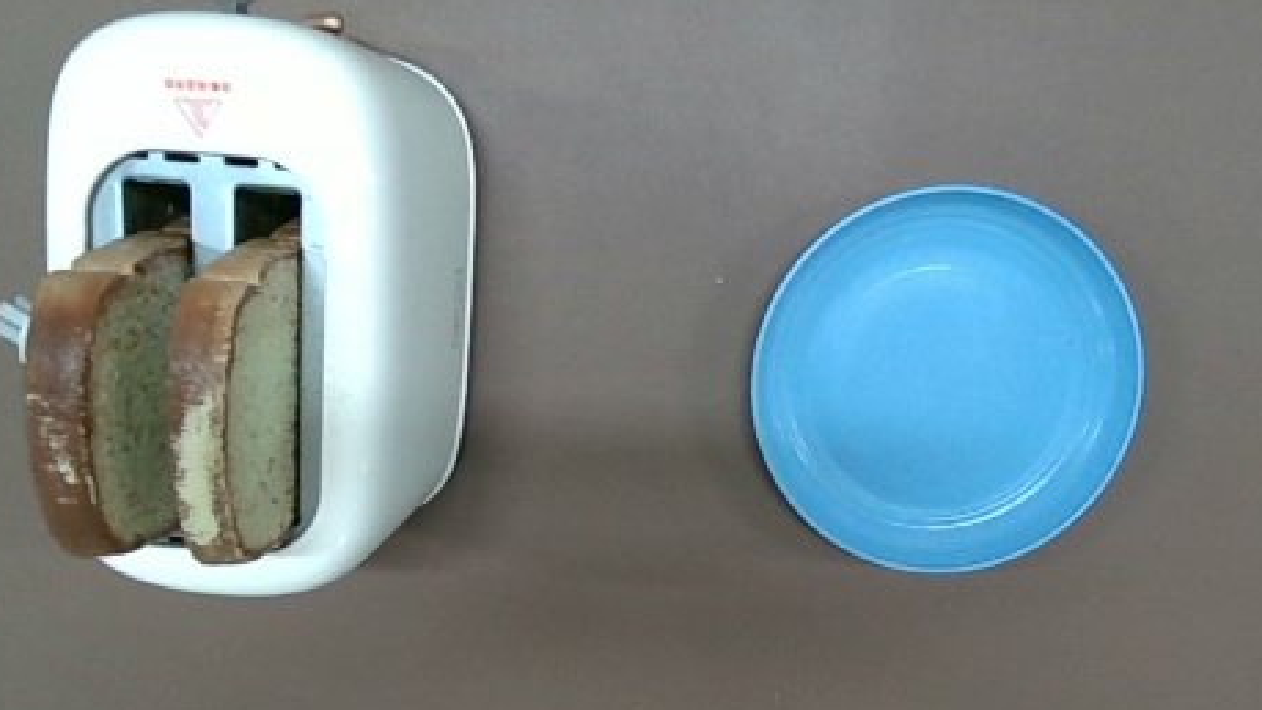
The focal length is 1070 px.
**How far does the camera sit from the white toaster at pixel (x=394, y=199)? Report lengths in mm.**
408 millimetres

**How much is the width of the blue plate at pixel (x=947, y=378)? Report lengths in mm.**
199 millimetres

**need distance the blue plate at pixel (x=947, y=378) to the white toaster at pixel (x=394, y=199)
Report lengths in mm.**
298 millimetres

